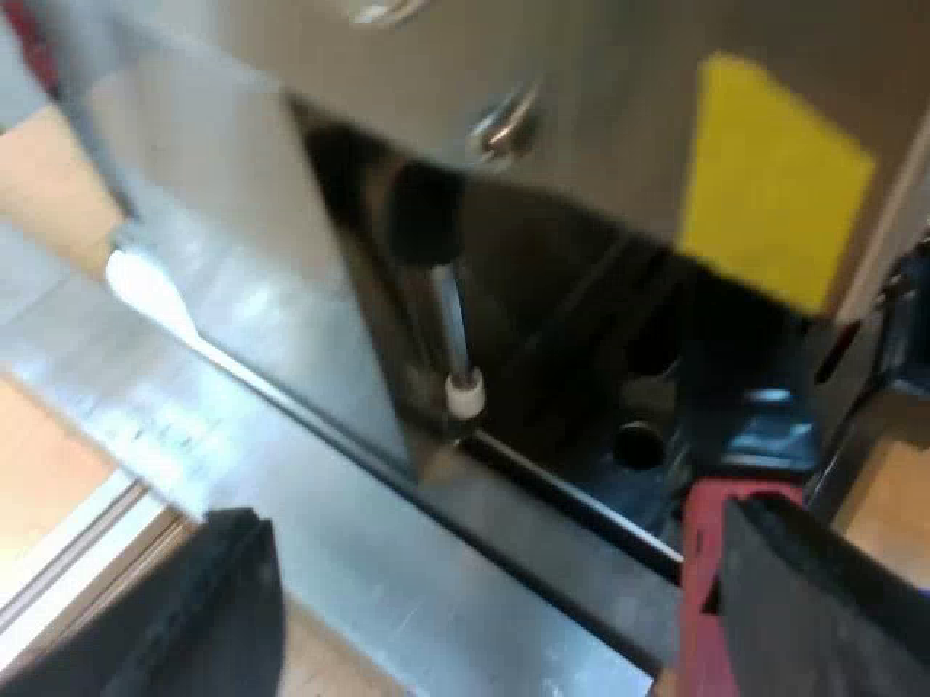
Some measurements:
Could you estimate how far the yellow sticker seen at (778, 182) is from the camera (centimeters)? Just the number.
12.8

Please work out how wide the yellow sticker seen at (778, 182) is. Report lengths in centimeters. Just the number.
2.6

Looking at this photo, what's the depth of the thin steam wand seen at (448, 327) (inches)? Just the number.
10.3

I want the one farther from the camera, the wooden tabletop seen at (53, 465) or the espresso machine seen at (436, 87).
wooden tabletop

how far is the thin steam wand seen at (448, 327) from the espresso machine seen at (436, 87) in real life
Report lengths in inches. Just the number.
4.4

